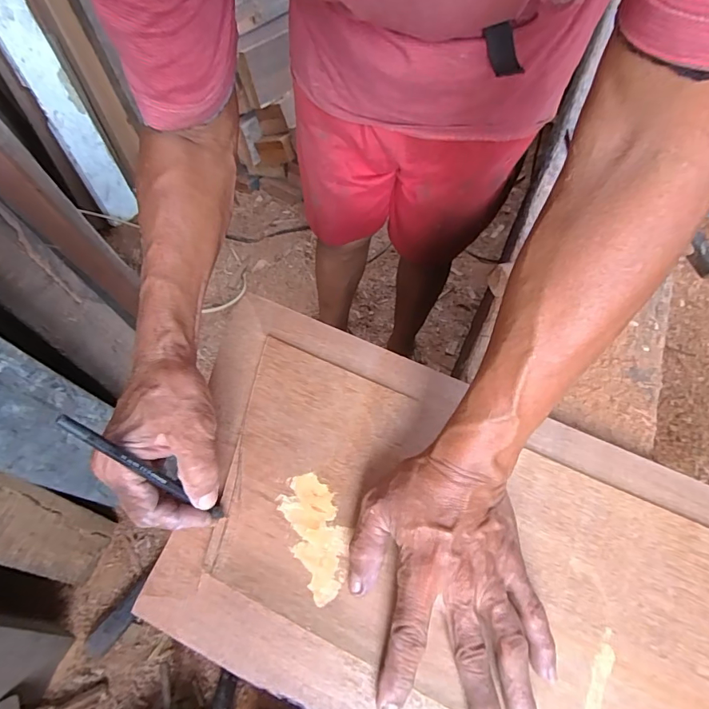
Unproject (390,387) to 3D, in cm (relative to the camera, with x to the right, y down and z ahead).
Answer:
(3.1, 2.9, 41.0)

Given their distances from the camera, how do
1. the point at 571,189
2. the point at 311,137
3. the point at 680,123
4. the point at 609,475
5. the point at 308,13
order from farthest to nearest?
the point at 311,137 → the point at 308,13 → the point at 609,475 → the point at 571,189 → the point at 680,123

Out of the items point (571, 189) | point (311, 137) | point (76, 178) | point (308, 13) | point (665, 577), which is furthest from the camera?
point (76, 178)

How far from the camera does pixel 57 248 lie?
750 mm

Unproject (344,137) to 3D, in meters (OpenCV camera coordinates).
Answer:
(-0.017, -0.299, 0.601)

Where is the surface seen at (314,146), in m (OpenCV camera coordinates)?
(-0.061, -0.305, 0.638)

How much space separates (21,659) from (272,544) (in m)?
0.648

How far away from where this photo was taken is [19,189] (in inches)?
31.19

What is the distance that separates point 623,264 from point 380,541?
233mm

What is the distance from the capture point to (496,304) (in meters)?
0.484

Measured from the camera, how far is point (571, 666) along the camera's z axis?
1.067ft

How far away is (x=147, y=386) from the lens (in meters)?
0.300

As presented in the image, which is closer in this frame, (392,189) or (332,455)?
(332,455)

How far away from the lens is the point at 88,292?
0.756 meters

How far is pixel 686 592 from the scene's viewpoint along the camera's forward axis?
35.6 centimetres

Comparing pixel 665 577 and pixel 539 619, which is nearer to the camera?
pixel 539 619

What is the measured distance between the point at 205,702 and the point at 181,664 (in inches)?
2.89

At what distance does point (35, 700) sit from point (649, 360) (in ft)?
3.346

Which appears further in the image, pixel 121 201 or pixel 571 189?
pixel 121 201

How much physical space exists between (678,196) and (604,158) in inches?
1.63

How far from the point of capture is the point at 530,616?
318 millimetres

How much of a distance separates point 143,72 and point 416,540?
14.96 inches

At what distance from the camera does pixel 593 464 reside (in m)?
0.401
